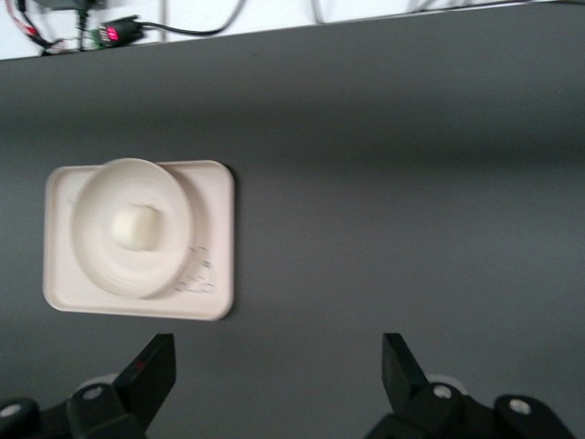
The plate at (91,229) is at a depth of 54.2 centimetres.
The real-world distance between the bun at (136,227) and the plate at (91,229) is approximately 8.0 centimetres.
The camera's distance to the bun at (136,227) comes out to 52.4 centimetres.
